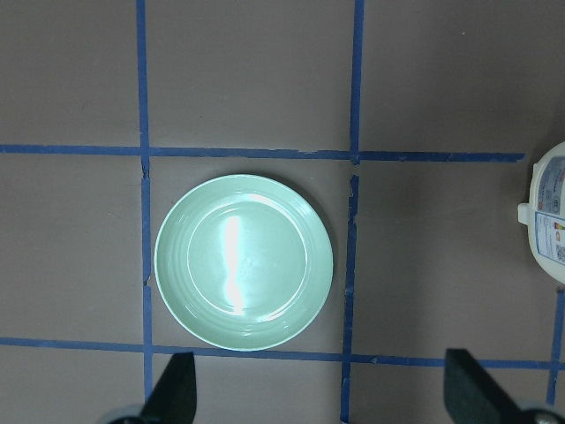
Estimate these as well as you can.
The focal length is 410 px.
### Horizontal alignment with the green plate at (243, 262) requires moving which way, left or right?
left

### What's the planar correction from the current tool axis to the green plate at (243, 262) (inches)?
left 2.4 / down 1.3

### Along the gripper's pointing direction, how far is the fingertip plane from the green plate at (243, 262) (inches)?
12.4

